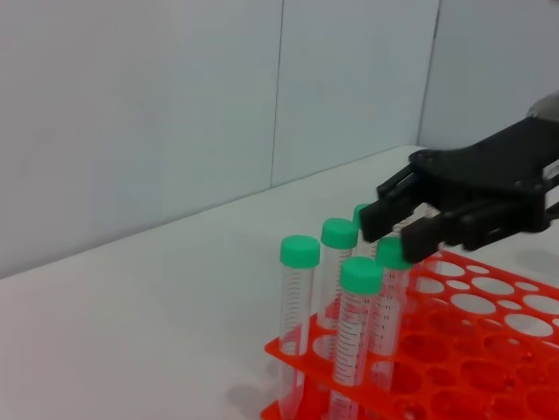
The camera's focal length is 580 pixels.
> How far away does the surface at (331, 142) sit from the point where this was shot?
~81.8 cm
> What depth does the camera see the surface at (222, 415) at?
~35.5 cm
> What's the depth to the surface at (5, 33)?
~43.7 cm
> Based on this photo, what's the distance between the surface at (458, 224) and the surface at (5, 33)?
~35.5 cm
